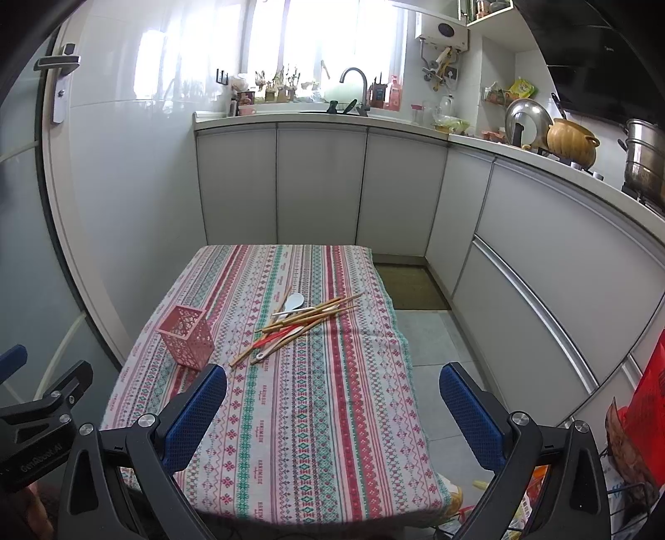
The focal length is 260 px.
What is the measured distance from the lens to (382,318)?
594 mm

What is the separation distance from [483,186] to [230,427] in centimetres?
104.7

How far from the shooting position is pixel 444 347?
3.114 ft

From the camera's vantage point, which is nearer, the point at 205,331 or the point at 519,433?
the point at 519,433

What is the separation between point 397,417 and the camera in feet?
1.286

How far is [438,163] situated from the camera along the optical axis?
1056 millimetres

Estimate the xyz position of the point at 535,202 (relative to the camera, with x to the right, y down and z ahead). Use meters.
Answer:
(0.571, -0.253, 0.526)

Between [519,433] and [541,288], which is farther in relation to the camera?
[541,288]

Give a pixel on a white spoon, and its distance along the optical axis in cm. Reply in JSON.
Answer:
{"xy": [293, 302], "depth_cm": 62.0}

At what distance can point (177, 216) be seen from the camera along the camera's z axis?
906mm

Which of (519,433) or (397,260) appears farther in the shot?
(397,260)

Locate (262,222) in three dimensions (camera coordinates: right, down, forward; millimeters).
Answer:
(-358, -349, 1213)

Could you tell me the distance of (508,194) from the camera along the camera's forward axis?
0.648 metres

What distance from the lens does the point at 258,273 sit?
0.710 m

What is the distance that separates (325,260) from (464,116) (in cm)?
136.2

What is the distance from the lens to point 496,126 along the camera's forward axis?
1.074 meters

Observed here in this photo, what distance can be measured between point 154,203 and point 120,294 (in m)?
0.361

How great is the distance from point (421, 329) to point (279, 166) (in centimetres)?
95.6
